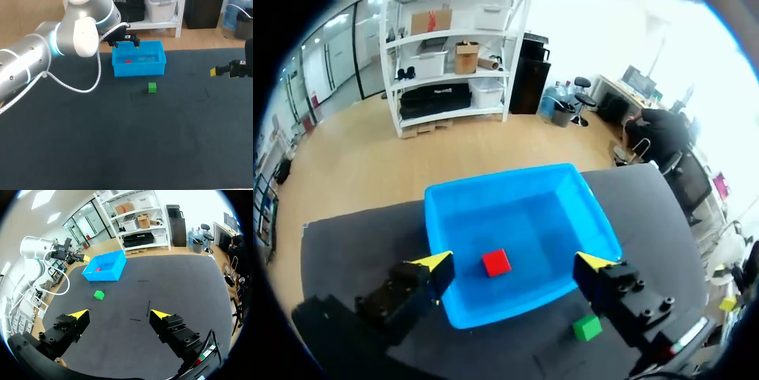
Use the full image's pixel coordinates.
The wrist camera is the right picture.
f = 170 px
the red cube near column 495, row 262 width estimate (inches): 1.2
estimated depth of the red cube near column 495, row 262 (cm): 19.2
